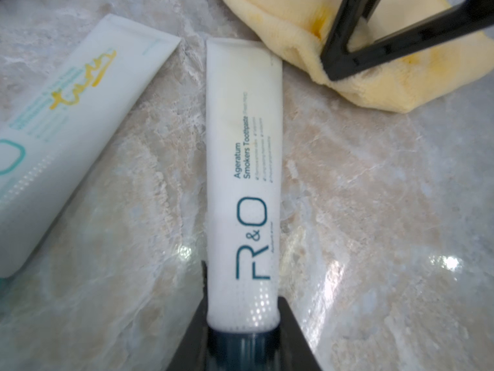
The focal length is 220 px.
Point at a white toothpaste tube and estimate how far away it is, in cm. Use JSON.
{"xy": [245, 69], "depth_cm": 13.1}
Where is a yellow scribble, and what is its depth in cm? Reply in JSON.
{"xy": [80, 87], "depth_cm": 10.1}
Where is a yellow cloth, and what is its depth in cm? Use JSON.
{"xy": [290, 12], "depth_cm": 13.5}
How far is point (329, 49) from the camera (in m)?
0.119
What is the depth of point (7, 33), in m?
0.126
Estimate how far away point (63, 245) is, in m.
0.099
